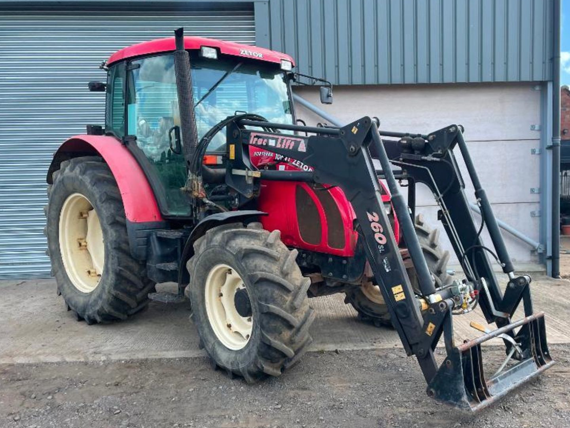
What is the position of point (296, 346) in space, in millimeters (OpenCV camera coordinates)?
(75, 890, 3587)

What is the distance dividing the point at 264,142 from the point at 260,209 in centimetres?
62

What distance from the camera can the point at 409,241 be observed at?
3.25 metres

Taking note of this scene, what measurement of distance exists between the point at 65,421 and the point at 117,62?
3.36 meters

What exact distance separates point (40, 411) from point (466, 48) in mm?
7534

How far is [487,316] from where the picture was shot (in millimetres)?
3961

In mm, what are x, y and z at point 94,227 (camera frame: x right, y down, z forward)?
(-2086, 158, 6074)

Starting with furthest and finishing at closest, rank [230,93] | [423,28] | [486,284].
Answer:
[423,28] → [230,93] → [486,284]

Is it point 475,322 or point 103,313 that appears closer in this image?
point 475,322

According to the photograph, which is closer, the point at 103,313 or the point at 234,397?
the point at 234,397

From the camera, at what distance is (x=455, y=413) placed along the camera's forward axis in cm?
329

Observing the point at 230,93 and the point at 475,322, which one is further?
the point at 230,93

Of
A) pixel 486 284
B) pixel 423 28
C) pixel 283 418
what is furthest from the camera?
pixel 423 28

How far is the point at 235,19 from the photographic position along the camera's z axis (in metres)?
8.63

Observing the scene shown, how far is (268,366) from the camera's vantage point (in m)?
3.66

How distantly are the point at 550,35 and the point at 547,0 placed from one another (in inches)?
20.7

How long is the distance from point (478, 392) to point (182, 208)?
299 centimetres

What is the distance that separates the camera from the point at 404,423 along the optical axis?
10.5 ft

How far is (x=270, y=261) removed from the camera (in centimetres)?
369

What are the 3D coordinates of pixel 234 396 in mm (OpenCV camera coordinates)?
(-349, 1260, 3699)

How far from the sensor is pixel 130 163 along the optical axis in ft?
16.7

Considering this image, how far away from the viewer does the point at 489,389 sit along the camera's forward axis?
10.5 ft

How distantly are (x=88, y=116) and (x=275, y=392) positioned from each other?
6.34 metres
